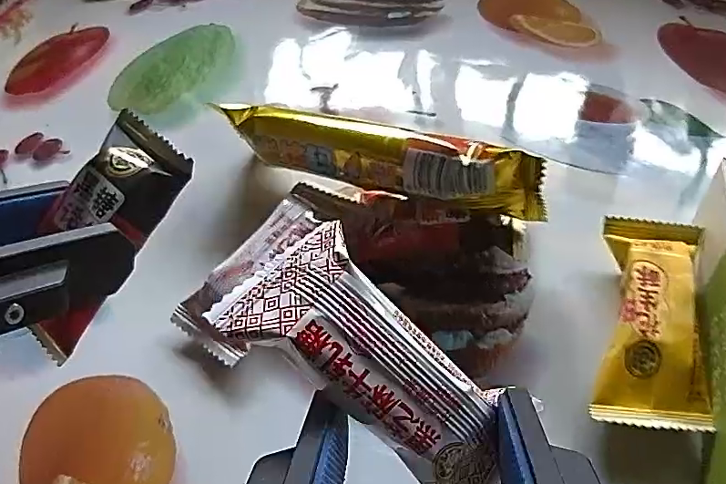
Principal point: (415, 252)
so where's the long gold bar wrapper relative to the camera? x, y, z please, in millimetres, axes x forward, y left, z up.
[185, 8, 33]
